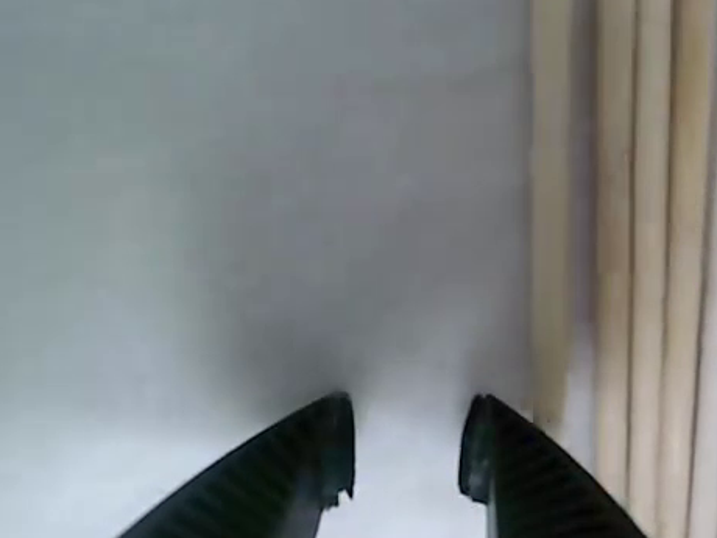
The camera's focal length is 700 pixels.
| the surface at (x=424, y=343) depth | 13.1 cm |
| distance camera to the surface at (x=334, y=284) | 12.6 cm |
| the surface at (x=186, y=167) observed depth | 11.7 cm |
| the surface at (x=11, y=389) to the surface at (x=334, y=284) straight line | 5.8 cm |
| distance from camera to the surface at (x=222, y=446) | 13.0 cm |
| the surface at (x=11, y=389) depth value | 12.2 cm |
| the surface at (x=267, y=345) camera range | 12.7 cm |
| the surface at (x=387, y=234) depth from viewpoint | 12.5 cm |
